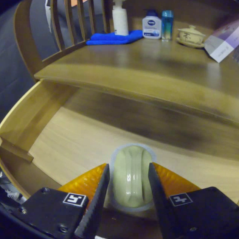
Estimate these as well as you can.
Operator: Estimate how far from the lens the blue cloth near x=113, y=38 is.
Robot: 0.259 m
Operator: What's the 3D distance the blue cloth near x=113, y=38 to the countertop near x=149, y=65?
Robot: 0.197 m
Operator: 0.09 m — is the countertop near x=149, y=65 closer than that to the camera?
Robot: nope
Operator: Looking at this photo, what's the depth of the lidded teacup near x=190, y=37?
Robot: 0.206 m
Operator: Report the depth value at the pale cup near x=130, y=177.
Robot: 0.131 m
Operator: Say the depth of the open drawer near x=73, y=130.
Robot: 0.243 m
